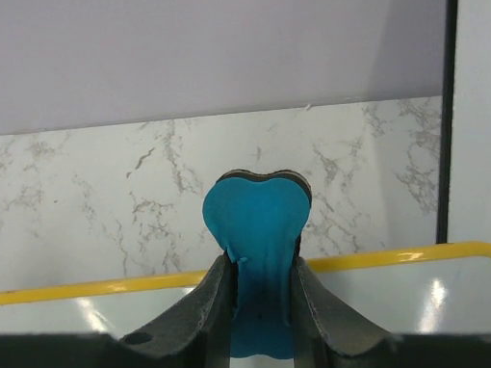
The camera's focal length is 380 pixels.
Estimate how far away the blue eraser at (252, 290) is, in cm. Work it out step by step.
Physical span ~ 6.2 cm
Edges: (250, 355), (258, 174)
Span in the image = sqrt((258 - 250)**2 + (355 - 174)**2) = 181 px
Depth = focal length * physical span / span in the image = 380 * 6.2 / 181 = 13.0 cm
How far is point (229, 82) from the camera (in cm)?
38.9
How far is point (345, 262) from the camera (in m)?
0.160
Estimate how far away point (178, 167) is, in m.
0.391
